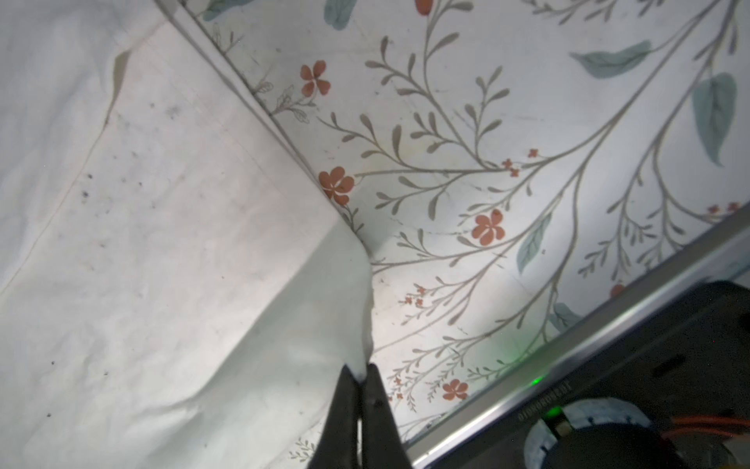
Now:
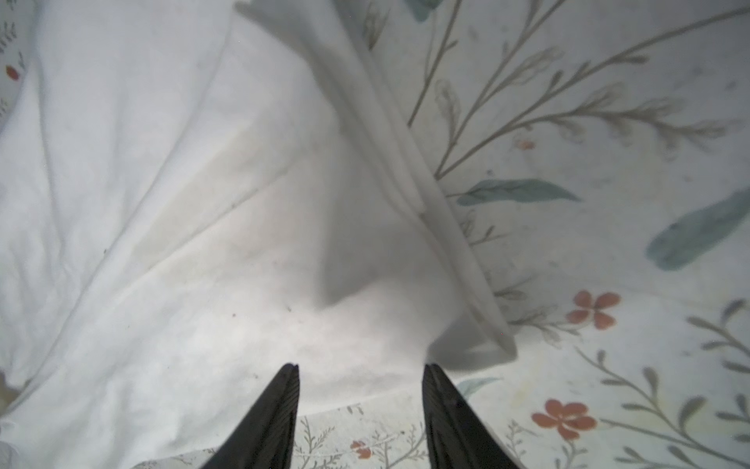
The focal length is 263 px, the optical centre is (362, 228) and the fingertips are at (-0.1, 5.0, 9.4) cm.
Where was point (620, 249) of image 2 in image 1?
[309, 22]
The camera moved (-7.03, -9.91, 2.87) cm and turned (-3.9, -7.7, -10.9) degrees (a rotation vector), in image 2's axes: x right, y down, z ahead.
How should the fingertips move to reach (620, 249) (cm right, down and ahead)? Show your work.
Same point in image 1: (309, 22)
Lens distortion: small
Without the rotation = (309, 22) rotated by (3.9, 7.7, 10.9) degrees = (386, -10)
Shift in y = -10 - 249 = -259 px
Pixels from centre = -10 - 228 = -238 px
Depth = (focal length * move down - pixels from centre * move ahead) / shift = (263 * (-9.91) - (-238) * 2.87) / (-259) = (-2606.33 - (-683.06)) / (-259) = -1923.27 / (-259) = 7.4 cm
Right of the camera = (x - centre x) * depth / focal length = (620 - 362) * 7.4 / 263 = 7.3 cm
Down from the camera = (y - centre y) * depth / focal length = (249 - 228) * 7.4 / 263 = 0.6 cm
From the fingertips = (right, down, depth) - fingertips = (7.3, 0.6, 7.4) - (-0.1, 5.0, 9.4) = (7.4, -4.4, -2.0) cm
If I closed now, would that point be between the fingertips? no
